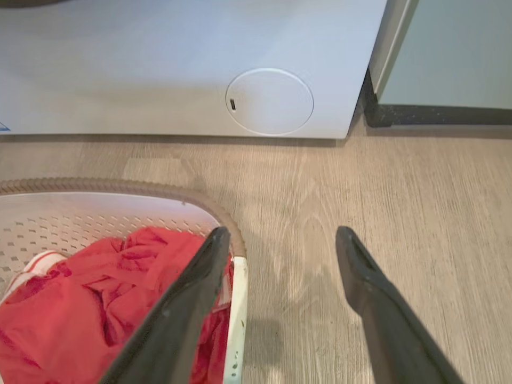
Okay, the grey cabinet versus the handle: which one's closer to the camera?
The handle.
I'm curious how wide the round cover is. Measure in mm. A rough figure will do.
~107 millimeters.
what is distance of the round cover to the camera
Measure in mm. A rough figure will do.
~325 millimeters.
